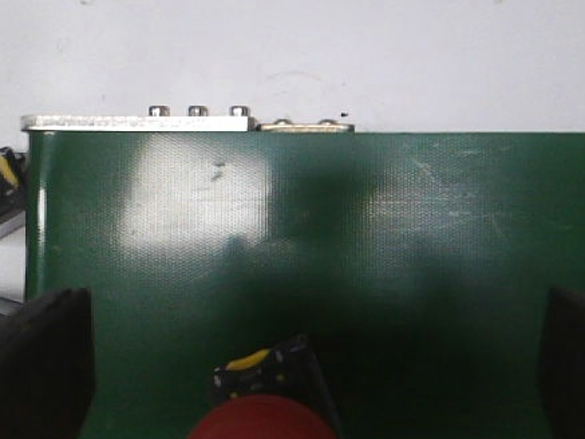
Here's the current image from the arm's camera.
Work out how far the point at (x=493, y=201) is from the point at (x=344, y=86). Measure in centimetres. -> Straight line: 9.4 cm.
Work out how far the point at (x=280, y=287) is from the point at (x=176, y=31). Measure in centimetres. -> Straight line: 13.3 cm.
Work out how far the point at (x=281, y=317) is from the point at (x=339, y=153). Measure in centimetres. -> Straight line: 5.9 cm.
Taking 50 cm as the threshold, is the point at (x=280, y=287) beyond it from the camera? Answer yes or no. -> No
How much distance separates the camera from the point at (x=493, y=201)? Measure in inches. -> Roughly 8.5 in from the viewpoint.
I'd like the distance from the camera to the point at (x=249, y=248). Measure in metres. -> 0.224 m or so.
